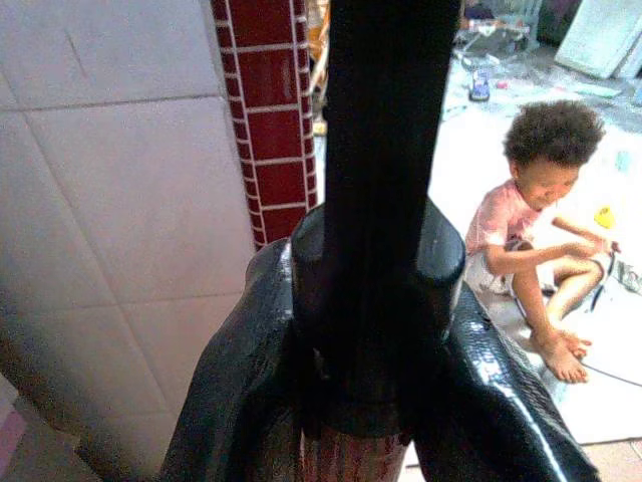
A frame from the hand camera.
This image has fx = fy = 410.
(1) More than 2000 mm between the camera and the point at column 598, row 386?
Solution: nope
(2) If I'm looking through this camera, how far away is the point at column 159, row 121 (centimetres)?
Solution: About 36.4 cm.
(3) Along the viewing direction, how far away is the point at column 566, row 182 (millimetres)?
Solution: It's about 872 mm away.
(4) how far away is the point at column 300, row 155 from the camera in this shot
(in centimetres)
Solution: Depth: 38.7 cm.
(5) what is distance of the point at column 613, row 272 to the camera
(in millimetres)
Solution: Around 1151 mm.
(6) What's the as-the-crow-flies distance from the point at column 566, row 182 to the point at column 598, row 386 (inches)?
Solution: Approximately 18.1 in.
